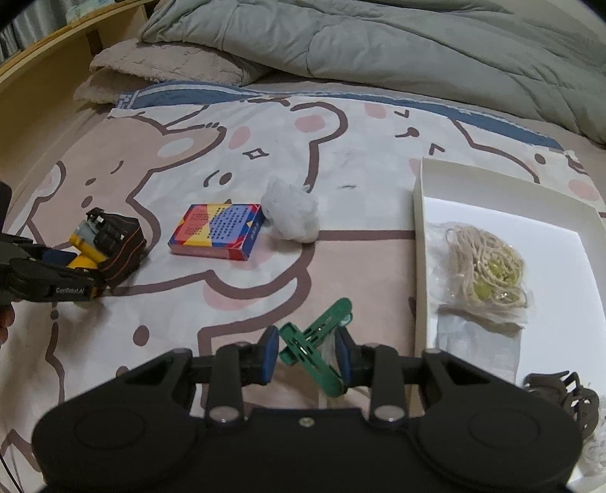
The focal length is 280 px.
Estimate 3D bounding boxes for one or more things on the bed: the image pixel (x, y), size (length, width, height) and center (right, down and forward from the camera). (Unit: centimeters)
crumpled white plastic bag: [291, 211], [5.3, 3.8, 4.9], [-1.1, -2.5, 25.5] cm

